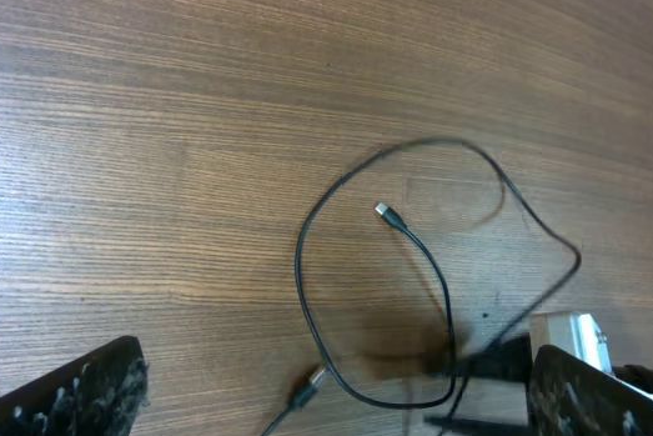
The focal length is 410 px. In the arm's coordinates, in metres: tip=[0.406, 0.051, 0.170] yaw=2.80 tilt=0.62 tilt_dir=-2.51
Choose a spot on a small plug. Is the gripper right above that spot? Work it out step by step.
Small plug: at (390, 216)
Spot straight below the gripper: (235, 281)
Error right in the image ≈ 0.115 m
Error up in the image ≈ 0.045 m
Image right, in the arm's axes = (cos(yaw), sin(yaw)) = (cos(2.80), sin(2.80)) = (-0.942, 0.335)
Image up, in the arm's axes = (-sin(yaw), cos(yaw)) = (-0.335, -0.942)
Move = error right · image right + error up · image up = 0.115 · (-0.942, 0.335) + 0.045 · (-0.335, -0.942) = (-0.123, -0.004) m
New position = tip + move = (0.406, 0.051) + (-0.123, -0.004) = (0.283, 0.047) m
Length of the move = √((-0.123)² + (-0.004)²) = 0.123 m
Lined up (within 0.02 m)? 0.123 ≥ 0.02, so no
